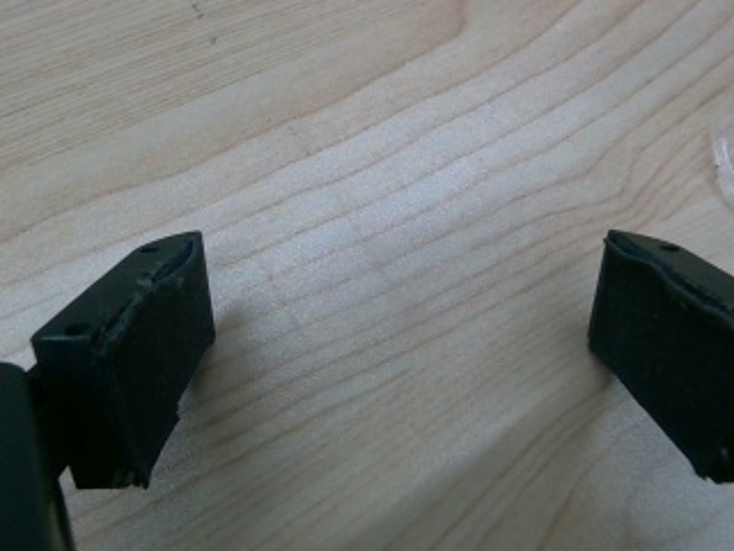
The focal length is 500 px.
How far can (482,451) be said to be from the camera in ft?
0.304

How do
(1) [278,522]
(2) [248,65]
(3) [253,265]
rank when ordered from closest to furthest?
(1) [278,522] < (3) [253,265] < (2) [248,65]

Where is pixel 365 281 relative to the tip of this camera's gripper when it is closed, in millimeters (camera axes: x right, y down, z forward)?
(-5, 6, -1)

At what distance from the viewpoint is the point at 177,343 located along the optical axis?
0.260 feet

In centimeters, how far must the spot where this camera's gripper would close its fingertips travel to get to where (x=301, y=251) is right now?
2.0

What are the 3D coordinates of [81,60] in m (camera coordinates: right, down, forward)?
(-0.077, -0.058, 0.133)

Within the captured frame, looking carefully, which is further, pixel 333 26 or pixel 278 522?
pixel 333 26

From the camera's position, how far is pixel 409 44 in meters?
0.136

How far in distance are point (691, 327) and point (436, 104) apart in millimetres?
83

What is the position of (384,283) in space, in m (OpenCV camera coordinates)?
(0.004, 0.002, 0.107)

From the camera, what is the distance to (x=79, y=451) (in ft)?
0.215

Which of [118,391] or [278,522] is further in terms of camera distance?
[278,522]

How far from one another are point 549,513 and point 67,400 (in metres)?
0.080

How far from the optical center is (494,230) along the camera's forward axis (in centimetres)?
11.2

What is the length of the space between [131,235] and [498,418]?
8.7 centimetres

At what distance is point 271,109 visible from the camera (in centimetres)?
12.6

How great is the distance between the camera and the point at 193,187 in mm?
117

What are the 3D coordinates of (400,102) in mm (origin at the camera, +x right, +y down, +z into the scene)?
(9, -44, 128)

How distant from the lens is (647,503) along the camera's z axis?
8.9 cm

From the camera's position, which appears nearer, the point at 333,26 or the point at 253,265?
the point at 253,265

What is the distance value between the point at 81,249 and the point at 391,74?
0.087 m

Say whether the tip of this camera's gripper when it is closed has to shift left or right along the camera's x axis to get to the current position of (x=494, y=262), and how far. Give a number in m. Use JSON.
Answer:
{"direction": "right", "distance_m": 0.023}

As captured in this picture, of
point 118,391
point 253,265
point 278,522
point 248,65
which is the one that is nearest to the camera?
point 118,391

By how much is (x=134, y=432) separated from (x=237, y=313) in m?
0.039

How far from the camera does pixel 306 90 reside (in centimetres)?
12.9

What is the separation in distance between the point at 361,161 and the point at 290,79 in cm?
3.3

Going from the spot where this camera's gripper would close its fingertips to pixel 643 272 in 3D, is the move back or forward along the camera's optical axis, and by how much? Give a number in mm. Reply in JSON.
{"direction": "back", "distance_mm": 31}
